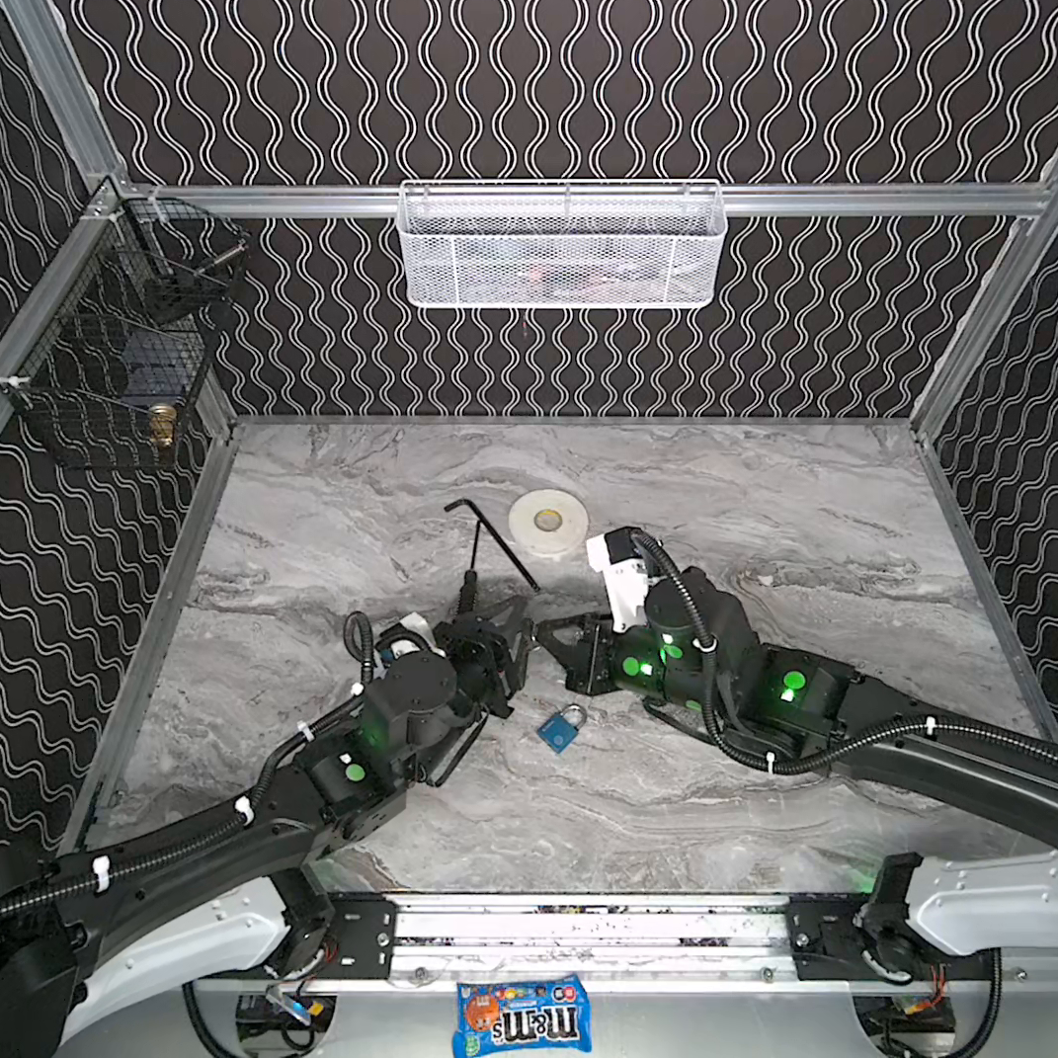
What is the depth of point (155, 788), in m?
0.855
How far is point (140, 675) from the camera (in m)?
0.989
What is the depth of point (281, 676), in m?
0.939
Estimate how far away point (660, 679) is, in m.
0.605
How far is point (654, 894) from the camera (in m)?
0.790
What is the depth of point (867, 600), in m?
1.019
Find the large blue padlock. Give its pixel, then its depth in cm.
(557, 732), 89.0 cm
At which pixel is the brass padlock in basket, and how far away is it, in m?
(162, 415), 0.825 m
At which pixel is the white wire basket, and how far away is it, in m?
(574, 233), 0.604 m
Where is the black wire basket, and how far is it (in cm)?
(116, 359), 94.7 cm
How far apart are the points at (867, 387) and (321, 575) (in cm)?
91.2
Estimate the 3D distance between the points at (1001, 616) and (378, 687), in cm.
92.3
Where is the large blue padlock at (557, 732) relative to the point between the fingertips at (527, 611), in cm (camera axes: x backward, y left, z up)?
-12.0, -3.6, -16.4
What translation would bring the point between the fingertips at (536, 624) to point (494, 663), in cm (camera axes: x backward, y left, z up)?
4.1, 3.9, -2.8
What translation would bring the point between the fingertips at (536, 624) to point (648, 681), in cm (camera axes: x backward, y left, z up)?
10.8, -9.2, -2.8
